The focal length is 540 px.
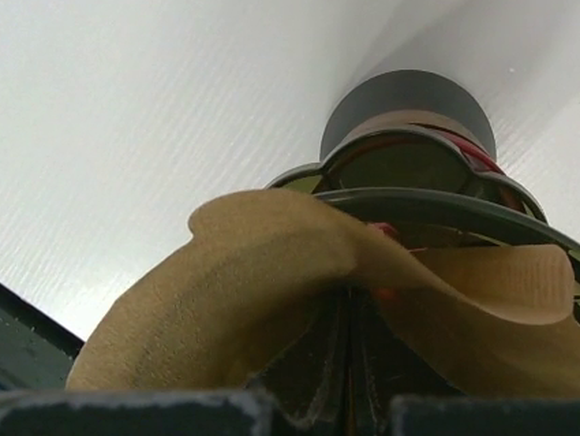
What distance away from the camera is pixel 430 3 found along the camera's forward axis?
25.5cm

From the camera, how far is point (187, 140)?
30.3 cm

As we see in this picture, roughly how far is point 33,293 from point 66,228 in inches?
2.16

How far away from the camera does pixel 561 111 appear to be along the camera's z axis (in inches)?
10.15

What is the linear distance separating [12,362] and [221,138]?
219 mm

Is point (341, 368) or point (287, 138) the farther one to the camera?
point (287, 138)

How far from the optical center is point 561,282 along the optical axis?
4.14 inches

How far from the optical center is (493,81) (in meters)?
0.260

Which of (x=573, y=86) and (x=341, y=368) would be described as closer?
(x=341, y=368)

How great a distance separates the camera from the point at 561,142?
26.2 cm

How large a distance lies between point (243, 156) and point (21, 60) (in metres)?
0.129

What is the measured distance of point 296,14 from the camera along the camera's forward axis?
0.883ft

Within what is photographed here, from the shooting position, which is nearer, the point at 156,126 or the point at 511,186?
the point at 511,186

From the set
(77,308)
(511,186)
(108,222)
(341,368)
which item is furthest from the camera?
(77,308)

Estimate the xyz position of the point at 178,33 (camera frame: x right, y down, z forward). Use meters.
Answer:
(-0.056, -0.094, 0.284)

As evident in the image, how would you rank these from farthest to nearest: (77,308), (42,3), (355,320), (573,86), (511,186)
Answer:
(77,308) > (42,3) > (573,86) > (511,186) > (355,320)

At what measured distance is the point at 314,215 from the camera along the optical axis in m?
0.105

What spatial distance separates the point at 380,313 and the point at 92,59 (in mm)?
243

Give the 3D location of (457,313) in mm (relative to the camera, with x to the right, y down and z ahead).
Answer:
(34, 20, 106)

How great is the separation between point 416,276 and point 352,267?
0.55 inches

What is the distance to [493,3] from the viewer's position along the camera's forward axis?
9.80 inches

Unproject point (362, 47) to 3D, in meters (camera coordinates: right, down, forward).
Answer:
(0.037, -0.085, 0.268)
